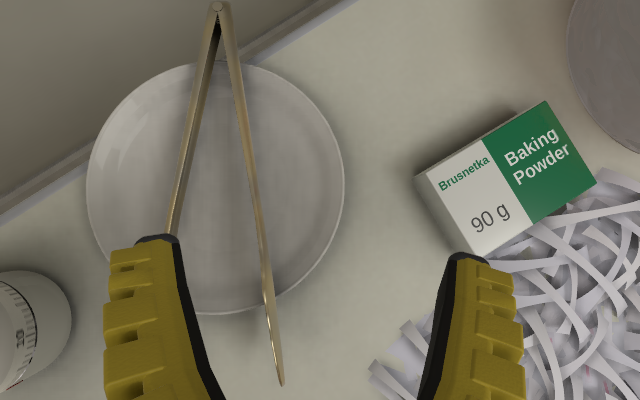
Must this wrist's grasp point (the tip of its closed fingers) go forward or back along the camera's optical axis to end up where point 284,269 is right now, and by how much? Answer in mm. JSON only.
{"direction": "forward", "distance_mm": 110}

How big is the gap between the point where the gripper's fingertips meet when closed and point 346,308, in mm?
132

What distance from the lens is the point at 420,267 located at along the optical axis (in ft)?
0.82

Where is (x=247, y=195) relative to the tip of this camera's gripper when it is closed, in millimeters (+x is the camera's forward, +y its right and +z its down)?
(119, -44, -30)

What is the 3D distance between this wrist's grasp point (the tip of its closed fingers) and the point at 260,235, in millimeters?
91

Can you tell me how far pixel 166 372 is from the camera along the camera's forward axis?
0.254 feet

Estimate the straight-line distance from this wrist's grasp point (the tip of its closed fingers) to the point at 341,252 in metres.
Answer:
0.13

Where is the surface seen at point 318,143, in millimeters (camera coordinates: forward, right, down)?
(235, -1, -35)

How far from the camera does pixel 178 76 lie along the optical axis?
229 mm

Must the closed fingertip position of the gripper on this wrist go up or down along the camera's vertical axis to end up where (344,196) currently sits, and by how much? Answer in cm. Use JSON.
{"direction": "up", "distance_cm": 3.0}

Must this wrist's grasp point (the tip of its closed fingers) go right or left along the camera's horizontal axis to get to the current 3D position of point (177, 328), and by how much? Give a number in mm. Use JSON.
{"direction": "left", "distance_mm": 31}

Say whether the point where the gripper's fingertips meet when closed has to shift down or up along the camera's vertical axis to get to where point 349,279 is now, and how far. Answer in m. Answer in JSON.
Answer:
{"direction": "down", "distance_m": 0.024}

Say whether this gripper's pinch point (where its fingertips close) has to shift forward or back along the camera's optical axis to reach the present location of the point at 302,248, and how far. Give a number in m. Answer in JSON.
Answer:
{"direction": "forward", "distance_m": 0.112}

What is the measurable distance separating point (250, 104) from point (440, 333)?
0.19 meters

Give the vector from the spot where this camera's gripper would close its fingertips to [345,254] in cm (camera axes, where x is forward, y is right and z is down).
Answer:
(12.7, 1.8, 0.8)

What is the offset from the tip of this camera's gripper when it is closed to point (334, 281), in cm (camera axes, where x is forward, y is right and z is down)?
(12.5, 1.1, 2.5)

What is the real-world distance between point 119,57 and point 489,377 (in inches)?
29.73

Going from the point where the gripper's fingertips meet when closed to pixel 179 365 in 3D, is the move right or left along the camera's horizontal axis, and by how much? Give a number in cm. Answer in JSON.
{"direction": "left", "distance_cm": 2.8}

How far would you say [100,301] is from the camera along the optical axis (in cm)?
23.3

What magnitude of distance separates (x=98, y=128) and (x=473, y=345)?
0.92 m
